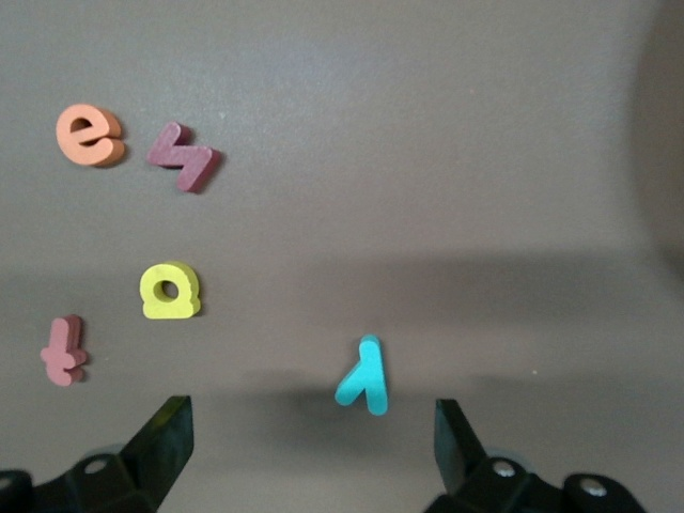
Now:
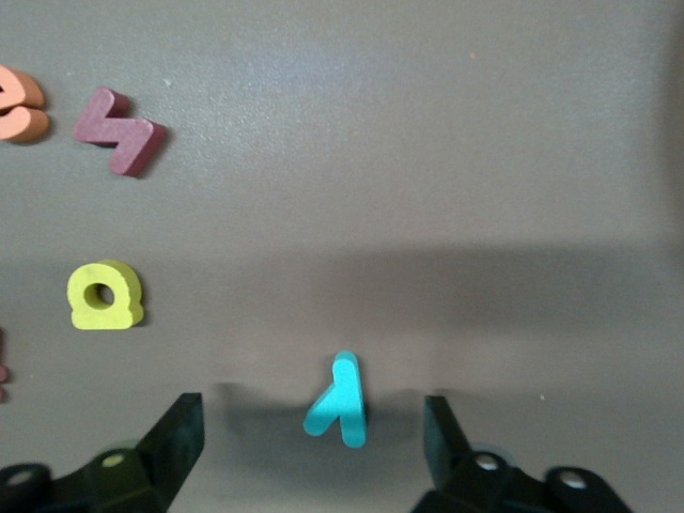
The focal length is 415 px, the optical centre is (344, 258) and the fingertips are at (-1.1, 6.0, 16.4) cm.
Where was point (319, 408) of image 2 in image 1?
[348, 382]
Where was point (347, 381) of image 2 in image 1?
[371, 358]
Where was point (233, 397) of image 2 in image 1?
[275, 375]
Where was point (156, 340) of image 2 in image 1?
[211, 328]
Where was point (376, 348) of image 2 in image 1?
[395, 333]
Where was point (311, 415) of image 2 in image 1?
[341, 388]
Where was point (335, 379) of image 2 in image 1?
[361, 358]
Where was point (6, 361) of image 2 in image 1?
[86, 347]
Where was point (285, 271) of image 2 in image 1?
[319, 269]
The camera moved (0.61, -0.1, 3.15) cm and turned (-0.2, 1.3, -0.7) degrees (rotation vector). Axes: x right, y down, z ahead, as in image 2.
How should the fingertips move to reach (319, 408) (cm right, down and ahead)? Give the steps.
In image 1: (348, 382)
Lens distortion: small
Without the rotation = (348, 382) rotated by (0.2, -1.3, 0.7) degrees = (337, 380)
Disparity in y = 380 − 408 = -28 px
Pixels from centre = 380 − 258 = 122 px
Depth = (focal length × move down − pixels from centre × move ahead) / disparity = (415 × (-0.1) − 122 × 3.15) / (-28) = (-41.5 − 384.3) / (-28) = -425.8 / (-28) = 15.2 cm
Right of the camera = (x − centre x) × depth / focal length = (319 − 344) × 15.2 / 415 = -0.9 cm
Down from the camera = (y − centre y) × depth / focal length = (408 − 258) × 15.2 / 415 = 5.5 cm
Offset = (right, down, depth) − fingertips = (-0.9, 5.5, 15.2) − (-1.1, 6.0, 16.4) = (0.2, -0.5, -1.2) cm
Is that point where the fingertips would close? yes
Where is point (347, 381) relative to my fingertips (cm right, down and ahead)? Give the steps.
In image 1: (371, 358)
Lens distortion: small
Without the rotation = (371, 358) rotated by (0.2, -1.3, 0.7) degrees = (360, 357)
Disparity in y = 357 − 381 = -24 px
Pixels from centre = 357 − 258 = 99 px
Depth = (focal length × move down − pixels from centre × move ahead) / disparity = (415 × (-0.1) − 99 × 3.15) / (-24) = (-41.5 − 311.85) / (-24) = -353.35 / (-24) = 14.7 cm
Right of the camera = (x − centre x) × depth / focal length = (347 − 344) × 14.7 / 415 = 0.1 cm
Down from the camera = (y − centre y) × depth / focal length = (381 − 258) × 14.7 / 415 = 4.4 cm
Offset = (right, down, depth) − fingertips = (0.1, 4.4, 14.7) − (-1.1, 6.0, 16.4) = (1.2, -1.6, -1.7) cm
Is that point where the fingertips would close? maybe
